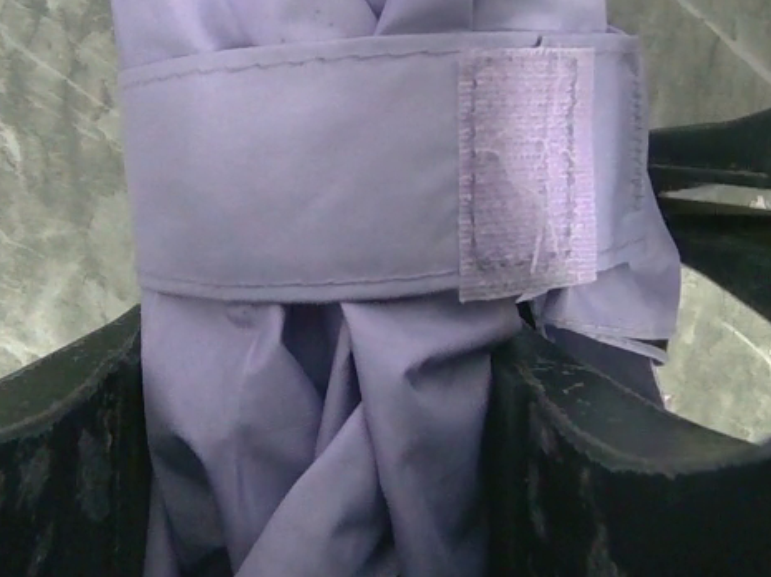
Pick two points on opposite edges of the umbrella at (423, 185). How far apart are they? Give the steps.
True size ≈ 7.0 cm
Endpoints: (132, 206), (646, 169)
Size in the image = sqrt((646 - 132)^2 + (206 - 169)^2) = 515 px
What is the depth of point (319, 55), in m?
0.081
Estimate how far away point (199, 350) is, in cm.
9.1
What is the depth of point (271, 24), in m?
0.083
